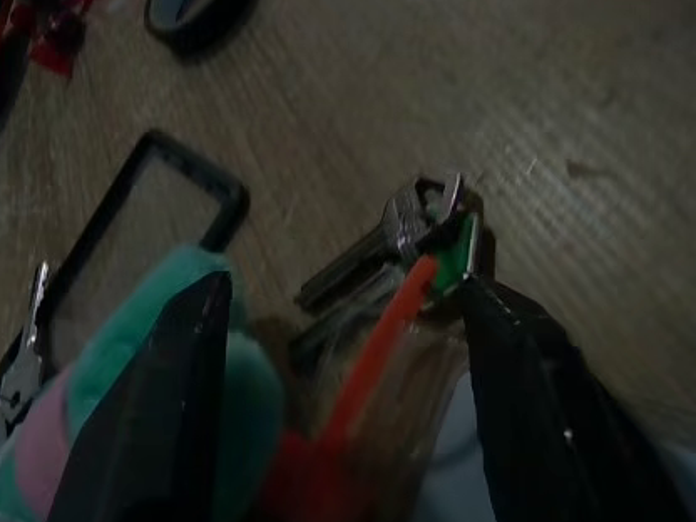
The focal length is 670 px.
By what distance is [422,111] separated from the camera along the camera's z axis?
0.158 meters

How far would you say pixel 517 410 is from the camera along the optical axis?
3.47 inches

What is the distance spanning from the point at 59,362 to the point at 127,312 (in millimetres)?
98

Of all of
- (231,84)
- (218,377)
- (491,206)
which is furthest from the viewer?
(231,84)

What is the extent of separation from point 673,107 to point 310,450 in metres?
0.092

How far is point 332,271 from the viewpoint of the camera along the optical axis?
15.2cm

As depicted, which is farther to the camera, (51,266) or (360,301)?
(51,266)

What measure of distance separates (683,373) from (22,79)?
312mm

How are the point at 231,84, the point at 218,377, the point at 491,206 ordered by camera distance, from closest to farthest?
the point at 218,377, the point at 491,206, the point at 231,84

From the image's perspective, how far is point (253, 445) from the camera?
11.3 cm

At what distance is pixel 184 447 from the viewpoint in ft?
0.239

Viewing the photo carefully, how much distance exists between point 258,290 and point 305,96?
2.23 inches

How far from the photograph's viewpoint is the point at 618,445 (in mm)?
76

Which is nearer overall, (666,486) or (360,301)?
(666,486)

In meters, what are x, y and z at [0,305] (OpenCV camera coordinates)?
(-0.132, 0.017, 0.249)

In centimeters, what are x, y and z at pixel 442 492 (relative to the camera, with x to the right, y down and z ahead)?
(1.6, 4.0, 12.0)

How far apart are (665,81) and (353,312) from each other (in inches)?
2.96

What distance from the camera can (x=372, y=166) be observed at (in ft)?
0.530

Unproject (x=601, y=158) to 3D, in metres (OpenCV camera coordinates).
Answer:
(0.047, -0.019, 0.128)

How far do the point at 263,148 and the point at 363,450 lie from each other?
0.093 metres

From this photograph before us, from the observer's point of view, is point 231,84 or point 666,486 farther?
point 231,84

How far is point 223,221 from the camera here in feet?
0.595

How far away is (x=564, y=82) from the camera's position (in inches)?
5.42
